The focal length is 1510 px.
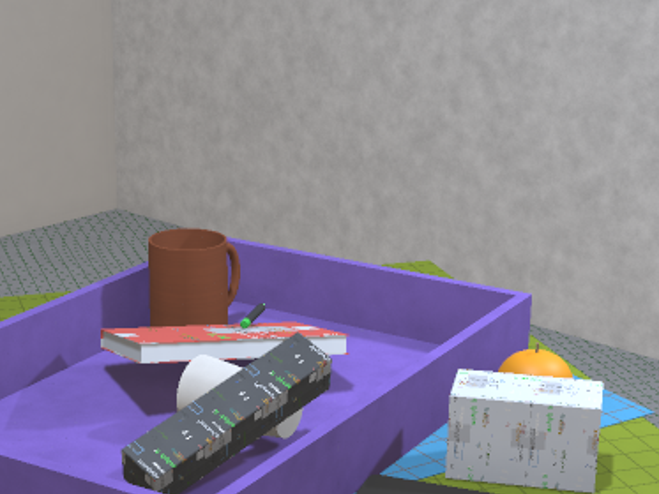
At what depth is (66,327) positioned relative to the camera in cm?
152.6

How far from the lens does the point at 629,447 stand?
4.550 ft

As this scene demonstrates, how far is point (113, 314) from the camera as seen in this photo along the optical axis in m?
1.594

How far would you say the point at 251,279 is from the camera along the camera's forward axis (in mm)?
1732

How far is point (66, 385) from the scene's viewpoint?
1492 millimetres

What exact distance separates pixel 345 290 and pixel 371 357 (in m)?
0.112

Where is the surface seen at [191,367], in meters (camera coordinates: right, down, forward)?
(-0.126, 0.111, 1.375)

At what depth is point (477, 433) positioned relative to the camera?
129.4 centimetres

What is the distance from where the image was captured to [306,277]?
1693 millimetres

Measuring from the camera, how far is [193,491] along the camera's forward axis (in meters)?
1.269

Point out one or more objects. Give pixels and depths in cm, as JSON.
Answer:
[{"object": "box", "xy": [228, 419], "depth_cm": 125.5}]

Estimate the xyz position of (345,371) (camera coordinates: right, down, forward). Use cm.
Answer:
(1.6, 12.8, 154.5)
